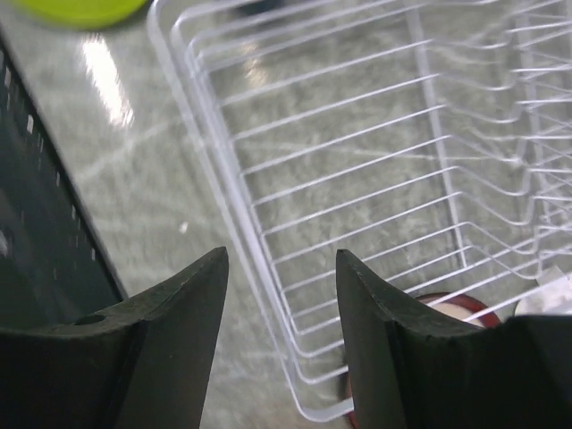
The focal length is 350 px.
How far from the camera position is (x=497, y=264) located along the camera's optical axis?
16.02 inches

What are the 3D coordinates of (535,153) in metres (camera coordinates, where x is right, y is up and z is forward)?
(0.272, 0.066, 0.389)

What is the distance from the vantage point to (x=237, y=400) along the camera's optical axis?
0.38 meters

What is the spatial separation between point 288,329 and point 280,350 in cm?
2.6

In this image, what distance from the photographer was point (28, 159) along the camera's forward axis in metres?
0.30

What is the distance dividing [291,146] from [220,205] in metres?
0.09

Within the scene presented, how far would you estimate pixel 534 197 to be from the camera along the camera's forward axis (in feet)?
1.31

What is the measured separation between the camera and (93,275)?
0.32m

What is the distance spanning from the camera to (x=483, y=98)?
1.201 ft

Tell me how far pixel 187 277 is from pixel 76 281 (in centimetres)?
27.4

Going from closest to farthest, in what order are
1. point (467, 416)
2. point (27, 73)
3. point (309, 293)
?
point (467, 416), point (27, 73), point (309, 293)

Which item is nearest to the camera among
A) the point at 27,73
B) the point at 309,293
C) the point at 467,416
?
the point at 467,416

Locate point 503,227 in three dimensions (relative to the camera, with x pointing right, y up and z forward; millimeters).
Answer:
(241, -17, 399)

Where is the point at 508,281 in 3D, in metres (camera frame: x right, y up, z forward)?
(0.256, -0.083, 0.414)

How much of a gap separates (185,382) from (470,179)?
0.37 meters

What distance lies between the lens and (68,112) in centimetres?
29.7

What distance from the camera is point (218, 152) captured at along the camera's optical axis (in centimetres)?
32.7

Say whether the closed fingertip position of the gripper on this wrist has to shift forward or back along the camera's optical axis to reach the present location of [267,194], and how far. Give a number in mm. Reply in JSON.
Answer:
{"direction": "forward", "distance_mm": 193}

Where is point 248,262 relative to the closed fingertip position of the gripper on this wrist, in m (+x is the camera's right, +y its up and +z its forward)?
(-0.039, -0.031, 0.201)

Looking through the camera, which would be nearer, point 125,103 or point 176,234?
point 125,103

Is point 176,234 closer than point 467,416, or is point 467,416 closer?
point 467,416

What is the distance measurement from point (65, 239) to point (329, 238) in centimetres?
24.6

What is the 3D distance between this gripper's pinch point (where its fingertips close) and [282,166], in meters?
0.20

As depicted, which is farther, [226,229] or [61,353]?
[226,229]

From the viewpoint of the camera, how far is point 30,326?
31.5cm

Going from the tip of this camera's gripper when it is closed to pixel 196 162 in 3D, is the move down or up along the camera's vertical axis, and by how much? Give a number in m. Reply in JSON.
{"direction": "up", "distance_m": 0.065}

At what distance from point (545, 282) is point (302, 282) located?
0.29 metres
